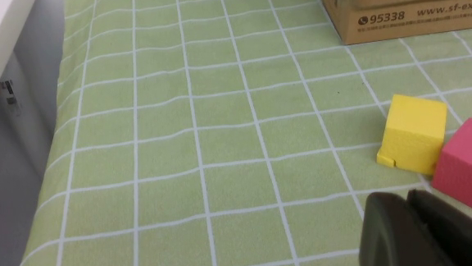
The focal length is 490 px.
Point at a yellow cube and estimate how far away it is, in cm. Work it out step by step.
Location: (414, 134)
Opposite edges: (405, 169), (422, 98)
Size in the image = √((422 − 405)² + (169 − 98)²) = 73 px
True size ≈ 5.1 cm
Distance from the camera = focal length × true size / size in the image = 490 × 5.1 / 73 = 34.2 cm
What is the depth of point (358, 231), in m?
0.316
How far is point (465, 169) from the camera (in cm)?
30.6
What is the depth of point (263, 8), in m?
0.528
